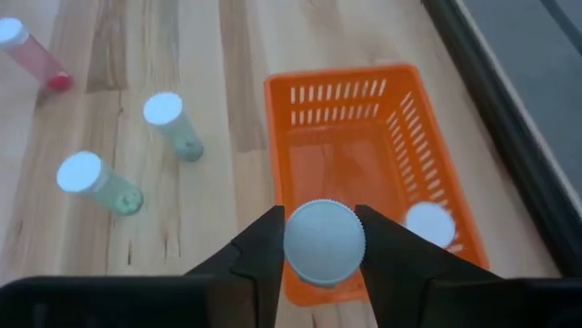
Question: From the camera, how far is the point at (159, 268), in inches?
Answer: 8.4 inches.

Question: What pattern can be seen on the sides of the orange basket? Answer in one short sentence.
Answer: The sides have rows of narrow slots.

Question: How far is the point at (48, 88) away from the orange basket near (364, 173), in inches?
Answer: 12.0 inches.

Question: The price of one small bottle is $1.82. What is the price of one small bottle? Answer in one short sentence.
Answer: One small bottle costs $1.82.

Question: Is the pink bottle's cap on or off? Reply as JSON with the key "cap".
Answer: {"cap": "on"}

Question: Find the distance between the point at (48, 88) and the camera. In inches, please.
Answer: 10.9 inches.

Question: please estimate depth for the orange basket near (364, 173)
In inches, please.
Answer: 9.5 inches.

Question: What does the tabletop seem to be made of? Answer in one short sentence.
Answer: The tabletop seems to be made of wood.

